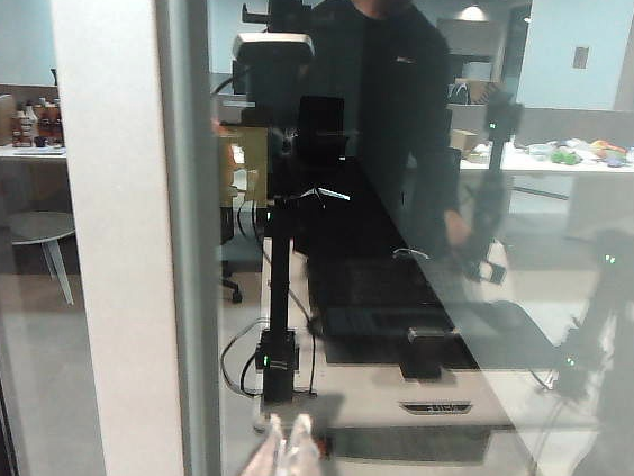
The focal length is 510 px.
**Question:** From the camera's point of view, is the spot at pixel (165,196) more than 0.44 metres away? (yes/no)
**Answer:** no

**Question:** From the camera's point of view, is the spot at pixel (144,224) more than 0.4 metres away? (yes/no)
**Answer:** no

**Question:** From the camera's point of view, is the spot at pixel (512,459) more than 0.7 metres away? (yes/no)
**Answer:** yes

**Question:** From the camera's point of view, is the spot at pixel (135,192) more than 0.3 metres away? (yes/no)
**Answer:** no

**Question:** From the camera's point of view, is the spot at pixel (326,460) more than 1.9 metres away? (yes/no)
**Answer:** no

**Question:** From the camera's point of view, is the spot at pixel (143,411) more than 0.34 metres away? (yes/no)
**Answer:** no

